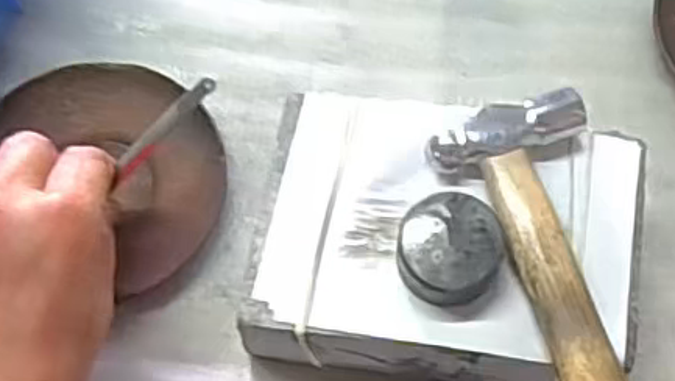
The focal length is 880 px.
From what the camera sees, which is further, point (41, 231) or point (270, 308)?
point (270, 308)

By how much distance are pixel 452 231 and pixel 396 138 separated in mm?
53

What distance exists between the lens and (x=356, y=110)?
353mm

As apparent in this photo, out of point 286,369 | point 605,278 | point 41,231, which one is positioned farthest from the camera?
point 286,369

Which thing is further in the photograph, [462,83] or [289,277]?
[462,83]

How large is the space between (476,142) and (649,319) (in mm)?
126

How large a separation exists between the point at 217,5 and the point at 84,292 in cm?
18.8

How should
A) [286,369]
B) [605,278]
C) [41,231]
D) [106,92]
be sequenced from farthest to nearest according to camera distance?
[106,92] → [286,369] → [605,278] → [41,231]

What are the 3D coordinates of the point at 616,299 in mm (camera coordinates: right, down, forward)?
(104, 40, 320)

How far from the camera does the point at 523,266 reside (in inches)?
12.28

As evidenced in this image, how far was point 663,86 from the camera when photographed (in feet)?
1.367

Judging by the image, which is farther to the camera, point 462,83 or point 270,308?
point 462,83

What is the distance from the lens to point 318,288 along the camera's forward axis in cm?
32.6

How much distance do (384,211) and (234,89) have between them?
0.123 metres

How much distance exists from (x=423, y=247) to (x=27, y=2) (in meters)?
0.249

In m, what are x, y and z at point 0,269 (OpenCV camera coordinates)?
(-0.109, 0.026, 0.288)

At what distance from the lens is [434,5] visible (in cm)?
44.5

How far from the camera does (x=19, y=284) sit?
287 millimetres

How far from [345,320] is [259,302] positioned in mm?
33

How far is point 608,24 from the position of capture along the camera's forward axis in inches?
17.12

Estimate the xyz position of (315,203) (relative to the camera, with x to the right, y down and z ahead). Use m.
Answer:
(-0.008, 0.005, 0.338)

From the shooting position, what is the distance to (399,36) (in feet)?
1.438

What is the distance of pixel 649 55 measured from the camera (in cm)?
42.3
